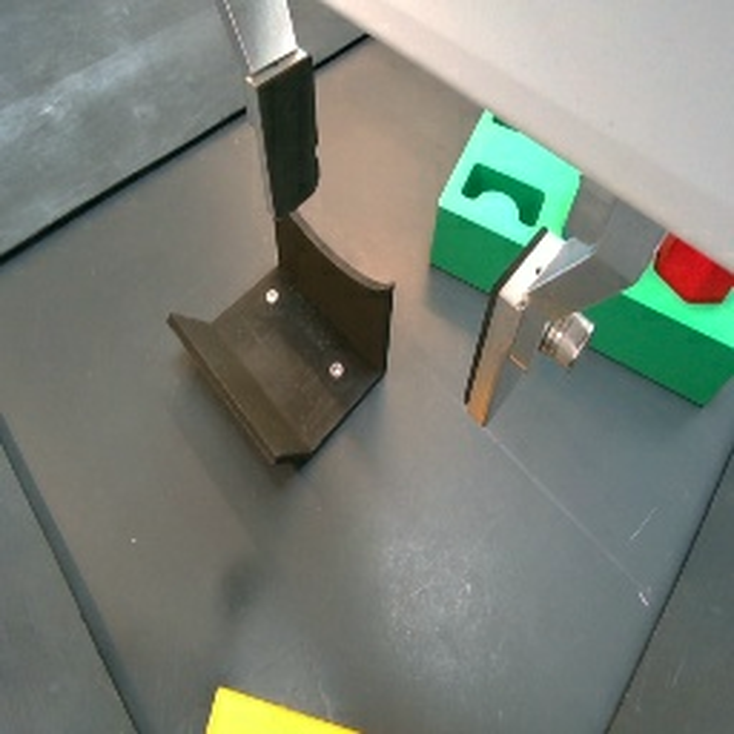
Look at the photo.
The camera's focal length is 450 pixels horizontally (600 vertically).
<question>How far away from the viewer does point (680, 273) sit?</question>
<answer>Point (680, 273) sits about 31.3 centimetres away.</answer>
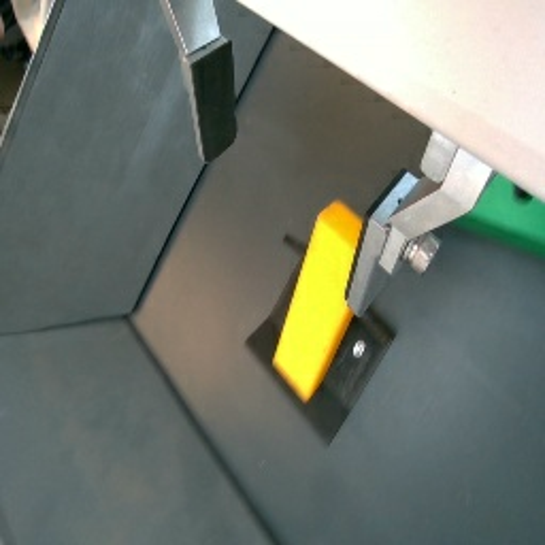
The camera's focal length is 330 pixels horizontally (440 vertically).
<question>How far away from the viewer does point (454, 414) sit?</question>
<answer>Point (454, 414) sits about 31.7 centimetres away.</answer>
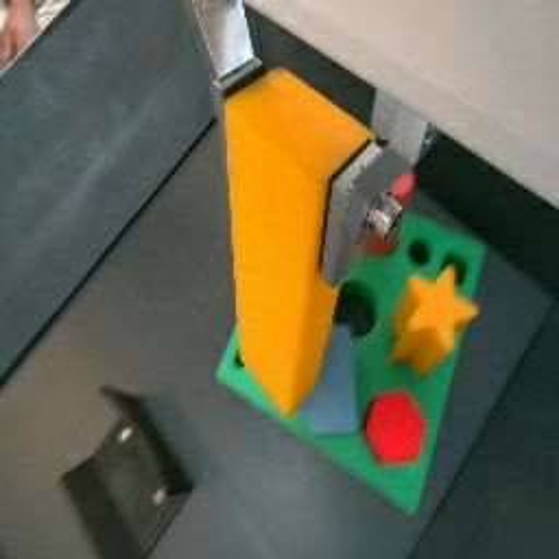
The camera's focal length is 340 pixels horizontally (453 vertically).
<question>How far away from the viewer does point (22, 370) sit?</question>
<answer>Point (22, 370) sits about 49.3 centimetres away.</answer>
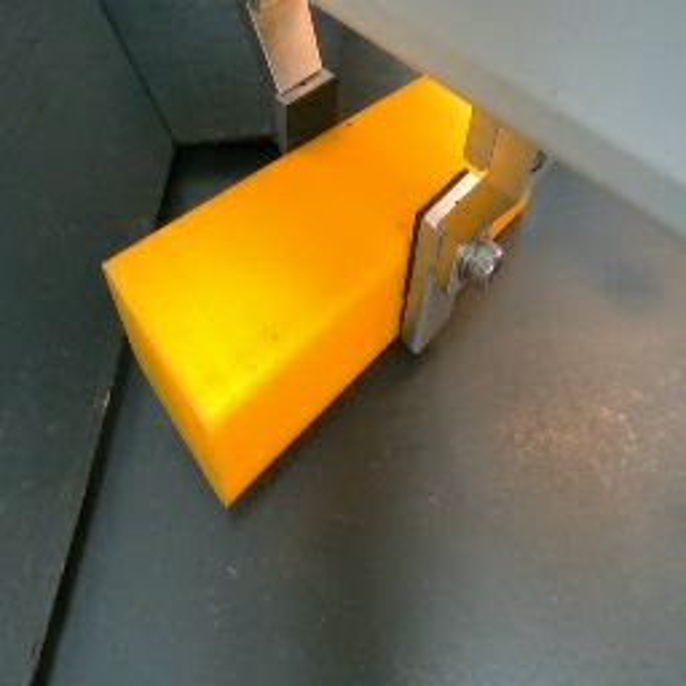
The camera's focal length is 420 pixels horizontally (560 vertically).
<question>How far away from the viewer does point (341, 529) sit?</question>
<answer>Point (341, 529) sits about 11.9 centimetres away.</answer>
